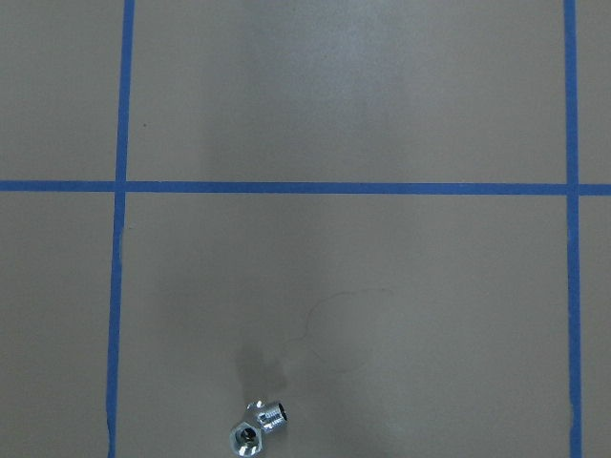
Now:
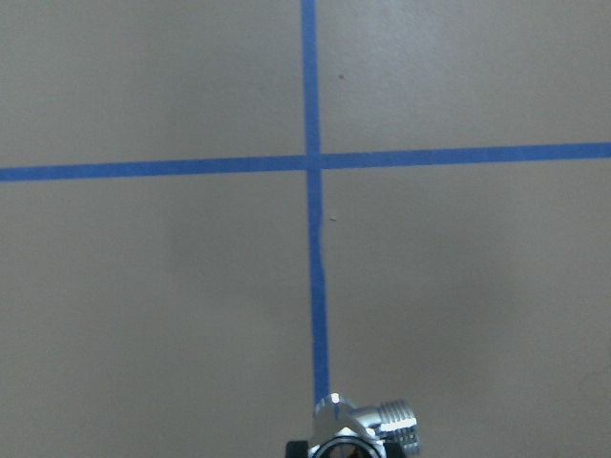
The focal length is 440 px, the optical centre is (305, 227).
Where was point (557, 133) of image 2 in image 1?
[289, 172]
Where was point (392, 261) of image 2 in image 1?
[170, 259]
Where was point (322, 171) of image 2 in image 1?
[126, 193]
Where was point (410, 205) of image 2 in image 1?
[185, 220]
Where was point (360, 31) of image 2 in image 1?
[158, 89]
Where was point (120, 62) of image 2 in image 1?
out of view
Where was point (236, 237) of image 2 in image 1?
[62, 237]
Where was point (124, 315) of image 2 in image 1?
out of view
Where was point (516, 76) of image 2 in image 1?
[265, 130]
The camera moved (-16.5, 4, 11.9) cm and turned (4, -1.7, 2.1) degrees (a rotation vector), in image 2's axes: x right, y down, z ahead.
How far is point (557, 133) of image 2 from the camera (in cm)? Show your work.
Match in image 1: (289, 172)
Lens distortion: small
With the camera's turn undone = (289, 172) rotated by (-4, 1.7, -2.1) degrees = (301, 203)
Shift in x = 301 - 557 = -256 px
Pixels from centre = 301 - 305 = -4 px
Depth = (focal length × move right - pixels from centre × move ahead) / shift = (440 × (-16.5) - (-4) × 11.9) / (-256) = (-7260 - (-47.6)) / (-256) = -7212.4 / (-256) = 28.2 cm
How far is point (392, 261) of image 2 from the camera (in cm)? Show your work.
Match in image 1: (170, 259)
Lens distortion: small
With the camera's turn undone = (170, 259) rotated by (-4, 1.7, -2.1) degrees = (185, 294)
Shift in x = 185 - 392 = -207 px
Pixels from centre = 185 - 305 = -120 px
Depth = (focal length × move right - pixels from centre × move ahead) / shift = (440 × (-16.5) - (-120) × 11.9) / (-207) = (-7260 - (-1428)) / (-207) = -5832 / (-207) = 28.2 cm
